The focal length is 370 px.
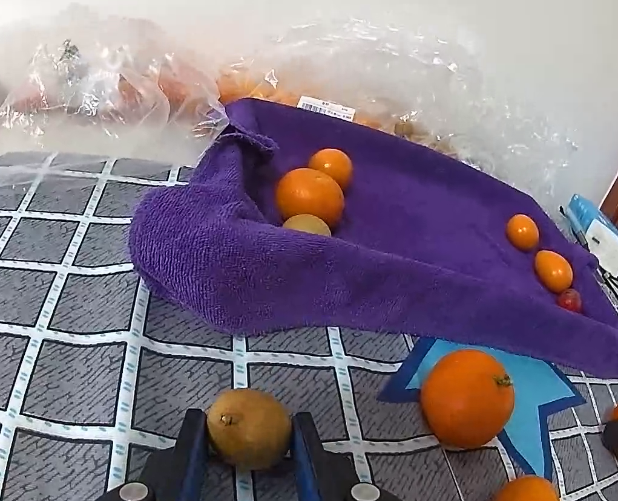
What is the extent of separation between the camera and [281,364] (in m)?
0.142

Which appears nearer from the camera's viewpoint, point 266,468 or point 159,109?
point 266,468

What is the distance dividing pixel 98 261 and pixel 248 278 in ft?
0.255

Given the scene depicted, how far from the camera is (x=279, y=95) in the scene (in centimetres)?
36.3

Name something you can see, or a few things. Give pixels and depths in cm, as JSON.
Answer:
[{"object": "brown fruit", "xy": [249, 428], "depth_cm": 9.7}]

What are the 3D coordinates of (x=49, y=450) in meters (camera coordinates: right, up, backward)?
(-0.080, -0.060, -0.083)

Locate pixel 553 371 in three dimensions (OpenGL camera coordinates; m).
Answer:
(0.168, -0.068, -0.201)

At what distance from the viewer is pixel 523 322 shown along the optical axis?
0.182 metres

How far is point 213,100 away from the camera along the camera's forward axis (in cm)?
23.8

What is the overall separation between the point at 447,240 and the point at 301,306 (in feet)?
0.536

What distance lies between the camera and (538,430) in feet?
0.516

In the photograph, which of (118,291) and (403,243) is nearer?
(118,291)

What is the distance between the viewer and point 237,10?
1.234ft

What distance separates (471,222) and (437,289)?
0.184m

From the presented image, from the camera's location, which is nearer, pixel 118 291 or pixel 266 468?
pixel 266 468

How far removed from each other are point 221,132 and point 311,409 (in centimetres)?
17.8

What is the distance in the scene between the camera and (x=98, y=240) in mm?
165

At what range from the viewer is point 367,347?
163mm
